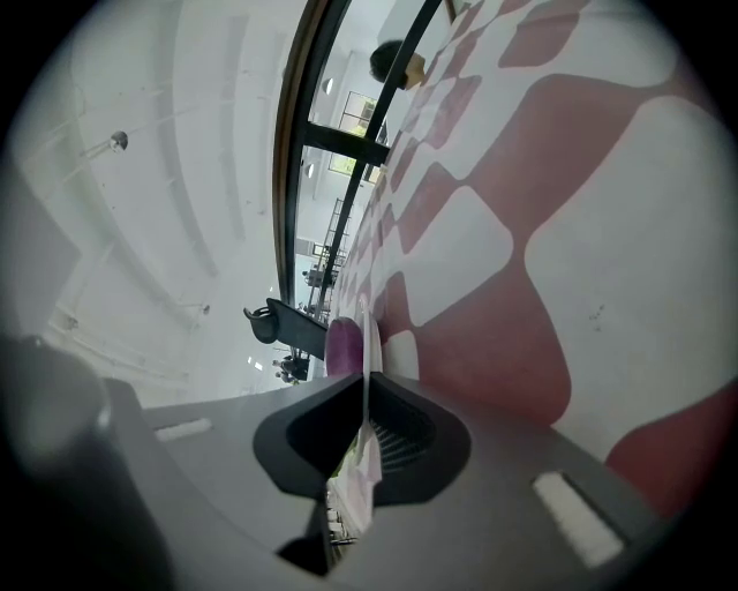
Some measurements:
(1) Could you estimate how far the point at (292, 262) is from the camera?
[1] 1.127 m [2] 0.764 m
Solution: [2]
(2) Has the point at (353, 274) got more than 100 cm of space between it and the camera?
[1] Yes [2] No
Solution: [2]
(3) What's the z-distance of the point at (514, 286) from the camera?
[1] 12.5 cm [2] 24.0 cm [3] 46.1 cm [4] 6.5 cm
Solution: [4]
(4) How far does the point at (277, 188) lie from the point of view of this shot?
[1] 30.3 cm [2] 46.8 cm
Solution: [2]
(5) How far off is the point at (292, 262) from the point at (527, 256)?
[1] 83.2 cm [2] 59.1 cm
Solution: [1]
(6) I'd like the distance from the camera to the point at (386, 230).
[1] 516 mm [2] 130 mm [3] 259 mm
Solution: [3]
